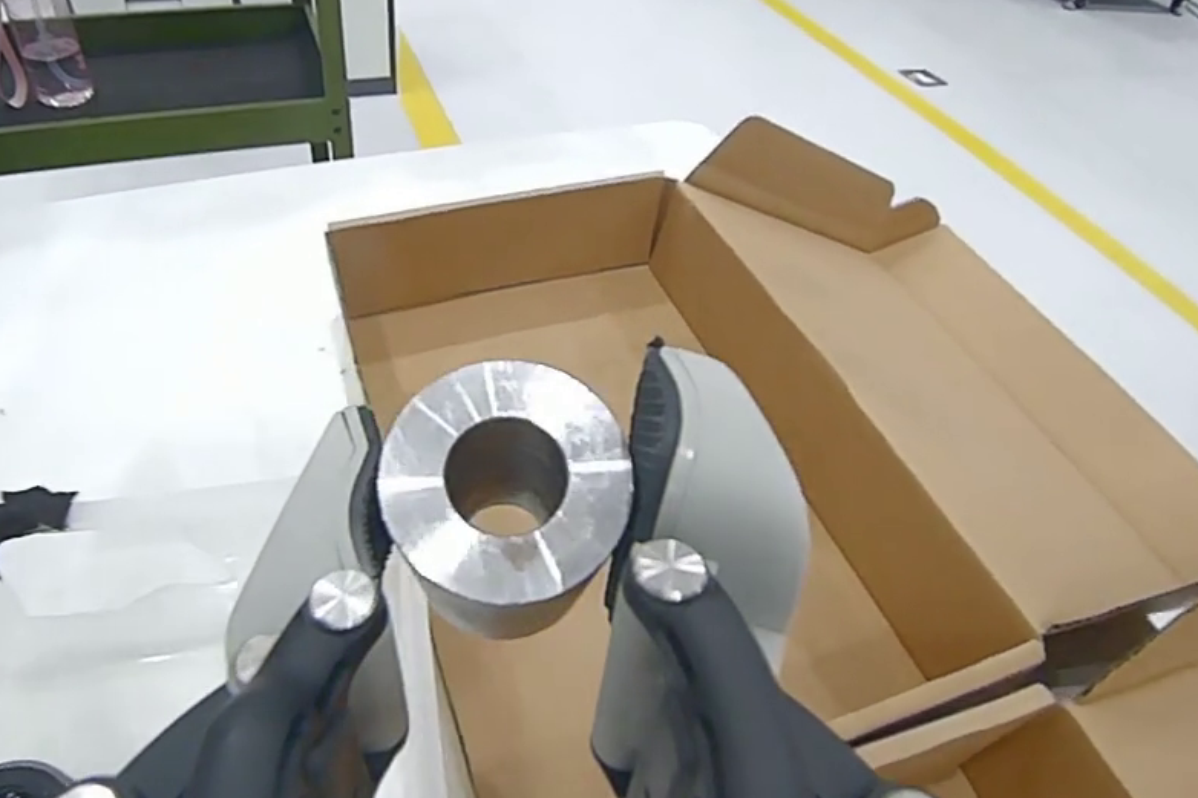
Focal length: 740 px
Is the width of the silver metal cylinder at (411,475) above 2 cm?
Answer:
Yes
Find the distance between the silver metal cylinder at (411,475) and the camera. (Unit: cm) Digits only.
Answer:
10.9
